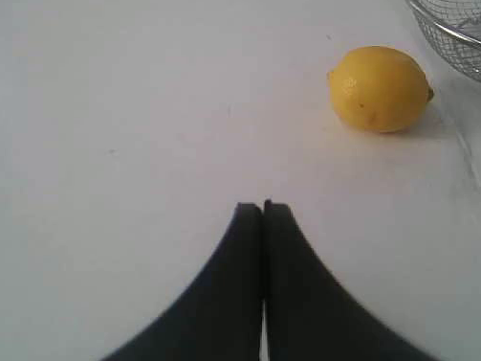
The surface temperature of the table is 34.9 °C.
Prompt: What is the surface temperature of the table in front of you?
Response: 34.9 °C

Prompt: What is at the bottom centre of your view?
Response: It is a dark, pointed pair of gripper fingers, most likely your own.

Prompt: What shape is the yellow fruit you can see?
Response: A rounded oval

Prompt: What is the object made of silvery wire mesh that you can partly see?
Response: It looks like a wire mesh basket or strainer.

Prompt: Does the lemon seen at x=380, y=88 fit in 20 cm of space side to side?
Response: Yes

